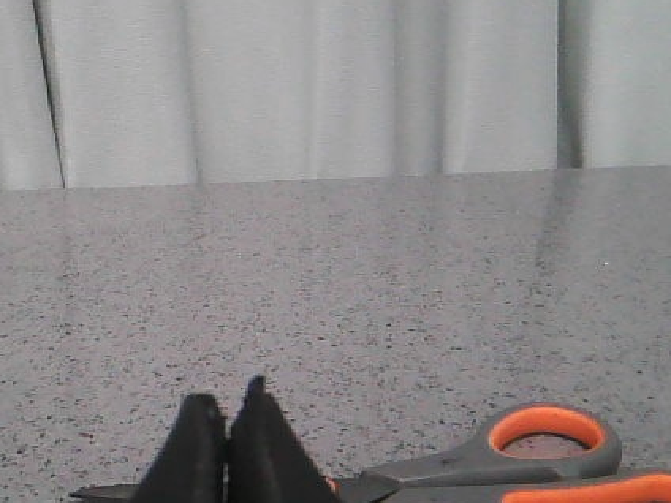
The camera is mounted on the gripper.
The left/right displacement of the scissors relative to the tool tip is 8cm to the right.
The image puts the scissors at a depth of 24cm.
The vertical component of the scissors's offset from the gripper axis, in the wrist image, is 9cm down.
